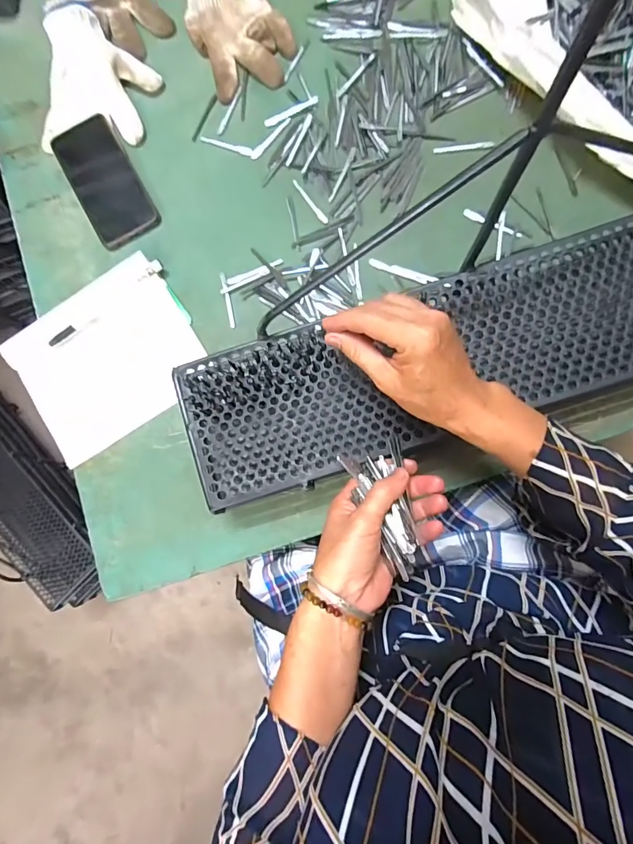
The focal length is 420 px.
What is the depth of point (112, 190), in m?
0.497
